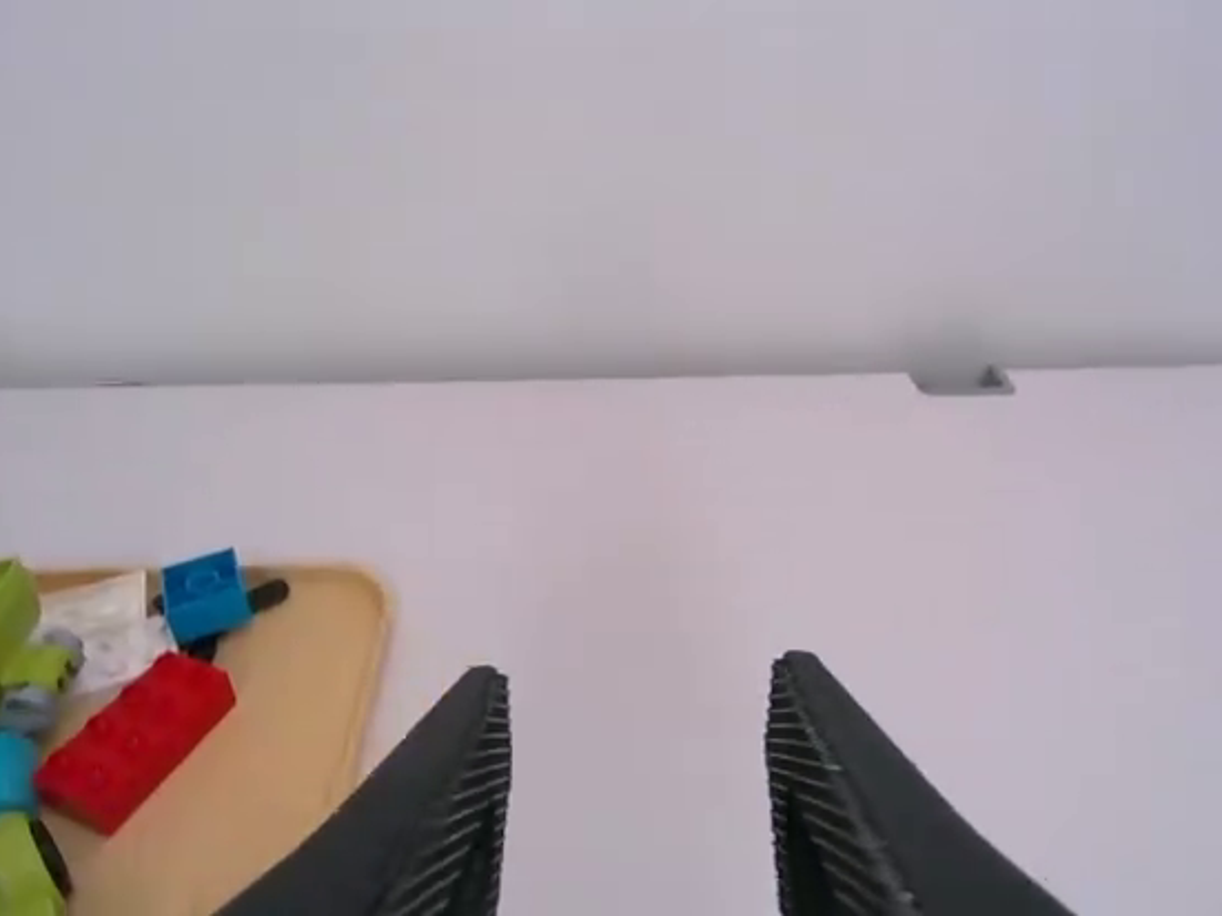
What's the actual width across the red block at x=138, y=739? Answer: About 3.5 cm.
Need depth of the red block at x=138, y=739 from the camera. Answer: About 32.1 cm.
